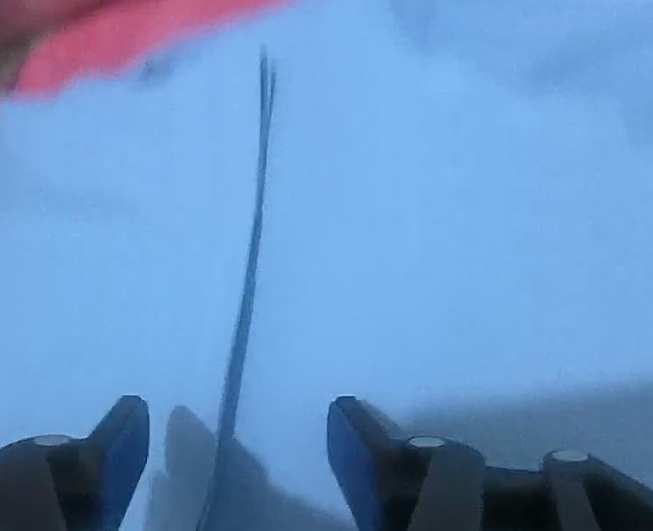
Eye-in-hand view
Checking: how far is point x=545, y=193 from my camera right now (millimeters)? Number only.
167
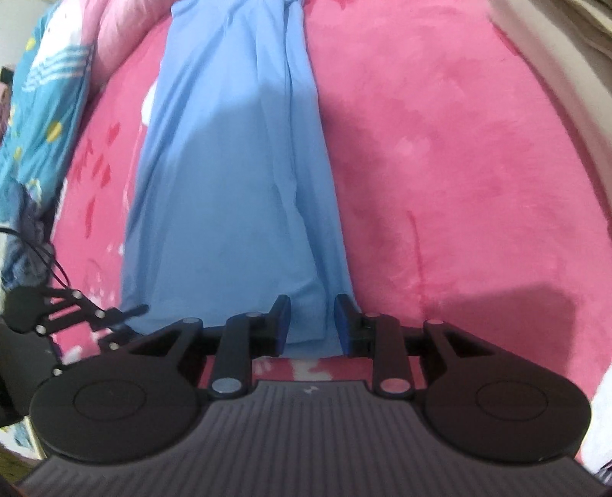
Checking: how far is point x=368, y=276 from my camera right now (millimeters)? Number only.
153
